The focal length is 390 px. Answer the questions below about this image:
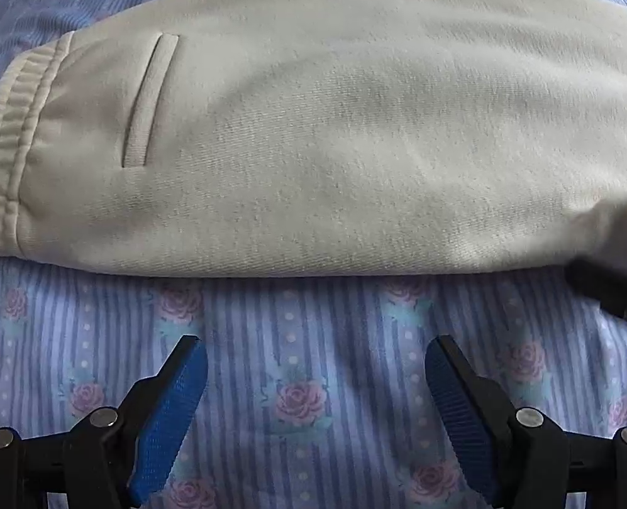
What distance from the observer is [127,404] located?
8.1 centimetres

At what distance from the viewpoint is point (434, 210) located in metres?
0.156

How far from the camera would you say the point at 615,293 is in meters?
0.114

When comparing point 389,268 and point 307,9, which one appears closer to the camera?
point 389,268

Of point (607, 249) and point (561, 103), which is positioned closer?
point (607, 249)

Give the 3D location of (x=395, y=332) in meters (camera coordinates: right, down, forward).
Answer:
(0.034, 0.032, 0.155)

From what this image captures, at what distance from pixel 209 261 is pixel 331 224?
5.2cm

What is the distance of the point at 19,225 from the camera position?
161mm

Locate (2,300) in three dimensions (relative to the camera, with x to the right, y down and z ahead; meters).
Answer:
(-0.174, 0.027, 0.163)

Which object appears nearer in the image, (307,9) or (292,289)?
(292,289)

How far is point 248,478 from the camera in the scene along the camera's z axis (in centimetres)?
13.6

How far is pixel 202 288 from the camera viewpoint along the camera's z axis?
0.166m

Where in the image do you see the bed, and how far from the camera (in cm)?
(295, 362), 15.3 cm

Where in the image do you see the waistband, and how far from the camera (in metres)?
(5, 155), 0.159 metres

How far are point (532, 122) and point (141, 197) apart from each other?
0.650 feet

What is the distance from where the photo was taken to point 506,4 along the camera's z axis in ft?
0.701

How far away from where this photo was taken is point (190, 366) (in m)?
0.105

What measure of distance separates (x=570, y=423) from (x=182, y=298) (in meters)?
0.183

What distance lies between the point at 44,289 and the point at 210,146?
0.379ft
